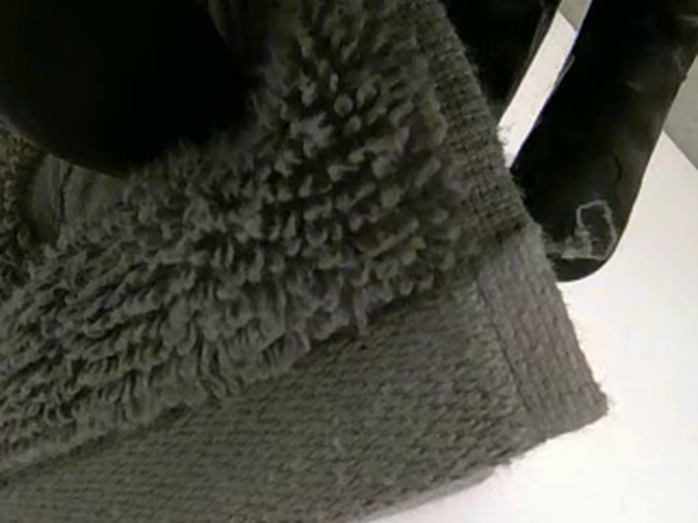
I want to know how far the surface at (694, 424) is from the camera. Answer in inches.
I'd say 17.7 in.

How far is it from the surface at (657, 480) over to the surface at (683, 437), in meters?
About 0.046 m apart.

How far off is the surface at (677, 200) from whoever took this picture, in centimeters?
Approximately 61.7 cm.

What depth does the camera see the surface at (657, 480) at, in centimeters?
It's roughly 39.9 cm from the lens.

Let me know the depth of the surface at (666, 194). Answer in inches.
Somewhere near 24.0 in.

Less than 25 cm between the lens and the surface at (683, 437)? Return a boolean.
false

